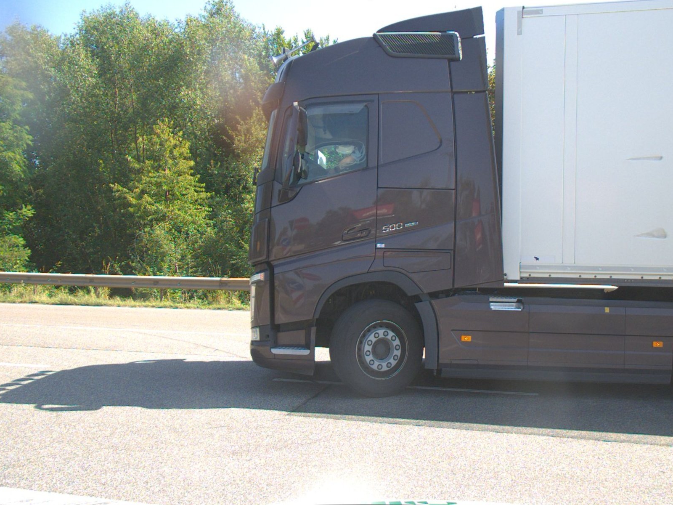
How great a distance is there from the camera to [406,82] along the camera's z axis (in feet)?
23.4

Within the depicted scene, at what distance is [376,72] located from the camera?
723 cm

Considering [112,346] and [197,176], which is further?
[197,176]

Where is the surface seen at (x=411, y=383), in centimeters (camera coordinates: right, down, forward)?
(79, 131, 712)

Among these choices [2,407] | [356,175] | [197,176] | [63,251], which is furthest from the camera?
[63,251]

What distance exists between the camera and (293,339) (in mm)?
7343

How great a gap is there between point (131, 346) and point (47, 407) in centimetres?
409

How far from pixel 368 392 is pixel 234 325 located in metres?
6.63

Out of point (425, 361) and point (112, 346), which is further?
point (112, 346)

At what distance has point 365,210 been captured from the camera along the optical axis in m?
7.10

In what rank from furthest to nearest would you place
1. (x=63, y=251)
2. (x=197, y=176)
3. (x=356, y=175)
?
(x=63, y=251)
(x=197, y=176)
(x=356, y=175)

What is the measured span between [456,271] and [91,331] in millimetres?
8076

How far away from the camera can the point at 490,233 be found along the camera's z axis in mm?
7041

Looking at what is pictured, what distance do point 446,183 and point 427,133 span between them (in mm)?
537

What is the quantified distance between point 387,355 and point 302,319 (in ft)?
3.16

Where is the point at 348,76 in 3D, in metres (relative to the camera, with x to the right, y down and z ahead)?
(0.13, -1.78, 7.21)

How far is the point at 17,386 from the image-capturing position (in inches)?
307

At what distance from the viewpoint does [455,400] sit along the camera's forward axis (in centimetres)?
694

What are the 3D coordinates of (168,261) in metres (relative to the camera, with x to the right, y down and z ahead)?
(-5.46, 0.30, 22.45)

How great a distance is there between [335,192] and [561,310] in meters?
2.63

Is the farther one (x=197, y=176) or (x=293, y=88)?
(x=197, y=176)

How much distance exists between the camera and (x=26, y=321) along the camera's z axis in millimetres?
14402

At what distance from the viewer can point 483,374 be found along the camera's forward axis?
276 inches
